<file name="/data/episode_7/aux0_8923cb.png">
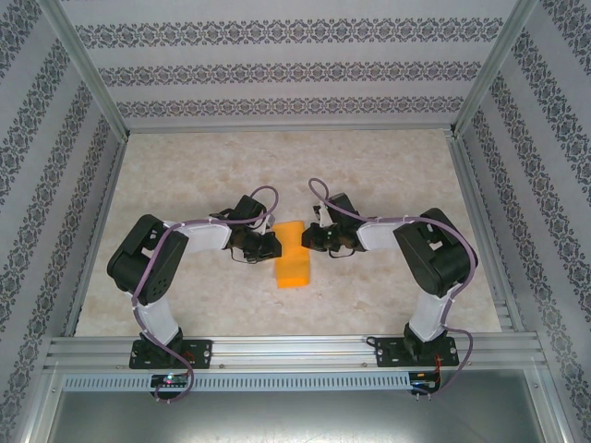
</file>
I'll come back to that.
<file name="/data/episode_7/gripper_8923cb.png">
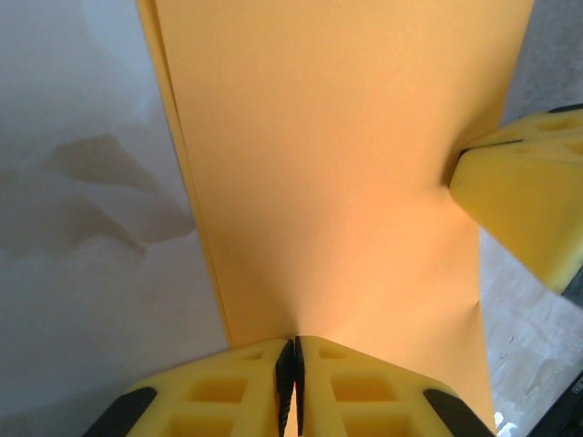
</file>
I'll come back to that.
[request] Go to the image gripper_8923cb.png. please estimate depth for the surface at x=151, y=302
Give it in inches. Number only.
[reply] 2.6
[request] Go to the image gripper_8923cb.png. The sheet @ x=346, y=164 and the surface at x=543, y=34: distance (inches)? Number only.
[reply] 3.7
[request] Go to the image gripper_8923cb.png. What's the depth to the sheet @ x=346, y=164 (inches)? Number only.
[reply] 3.2
